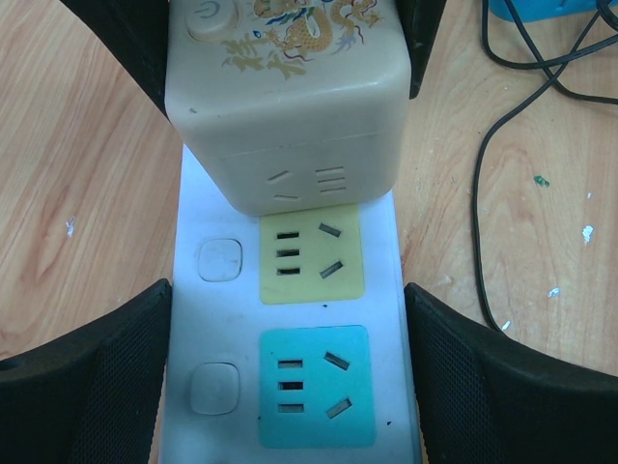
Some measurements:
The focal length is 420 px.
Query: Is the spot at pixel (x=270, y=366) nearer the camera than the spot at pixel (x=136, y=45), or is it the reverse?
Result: the spot at pixel (x=136, y=45)
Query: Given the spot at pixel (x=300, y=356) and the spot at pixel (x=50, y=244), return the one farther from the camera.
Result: the spot at pixel (x=50, y=244)
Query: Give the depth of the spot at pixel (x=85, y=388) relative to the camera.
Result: about 8.1 cm
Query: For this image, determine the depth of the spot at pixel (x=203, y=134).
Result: about 9.5 cm
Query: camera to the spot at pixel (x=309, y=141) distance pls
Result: about 10.2 cm
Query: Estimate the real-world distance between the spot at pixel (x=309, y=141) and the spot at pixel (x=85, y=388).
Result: about 7.3 cm
